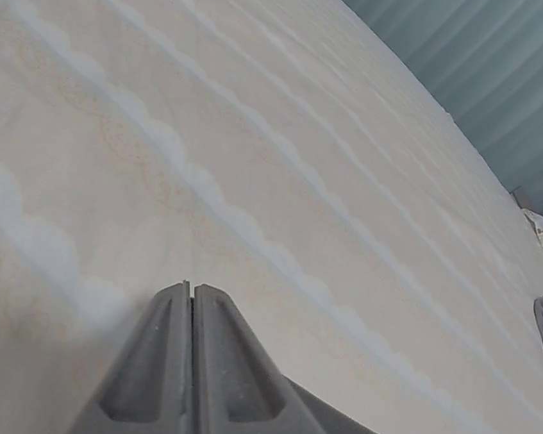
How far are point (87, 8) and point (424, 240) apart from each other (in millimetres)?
347

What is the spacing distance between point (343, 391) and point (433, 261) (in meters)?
0.198

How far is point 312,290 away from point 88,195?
4.82 inches

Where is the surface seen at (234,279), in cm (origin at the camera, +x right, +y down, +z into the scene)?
(-1.6, 2.8, 15.0)

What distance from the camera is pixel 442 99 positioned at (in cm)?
138.1

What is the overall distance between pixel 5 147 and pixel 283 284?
0.453ft

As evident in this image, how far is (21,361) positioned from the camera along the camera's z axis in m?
0.080

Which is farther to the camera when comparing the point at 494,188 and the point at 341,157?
the point at 494,188

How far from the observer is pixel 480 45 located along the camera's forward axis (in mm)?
1207

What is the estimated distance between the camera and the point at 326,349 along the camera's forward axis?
0.172 metres

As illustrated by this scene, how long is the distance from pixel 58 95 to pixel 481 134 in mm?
1733

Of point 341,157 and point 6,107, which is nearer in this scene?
point 6,107

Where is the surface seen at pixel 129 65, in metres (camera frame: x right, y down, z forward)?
(-0.078, -0.082, 0.159)

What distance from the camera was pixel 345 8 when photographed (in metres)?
0.891

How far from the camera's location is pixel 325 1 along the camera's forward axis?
2.337 feet

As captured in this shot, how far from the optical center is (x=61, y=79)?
0.405 feet

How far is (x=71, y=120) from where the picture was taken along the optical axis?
0.395 ft

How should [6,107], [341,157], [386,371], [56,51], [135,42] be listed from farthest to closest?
[341,157]
[386,371]
[135,42]
[56,51]
[6,107]

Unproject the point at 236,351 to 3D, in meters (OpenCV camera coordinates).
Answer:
(-0.007, 0.032, 0.079)

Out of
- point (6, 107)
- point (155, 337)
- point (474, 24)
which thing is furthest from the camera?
point (474, 24)

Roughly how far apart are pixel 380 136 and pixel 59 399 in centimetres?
38.8

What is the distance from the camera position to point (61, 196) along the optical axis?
10.7 centimetres

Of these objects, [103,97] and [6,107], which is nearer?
[6,107]
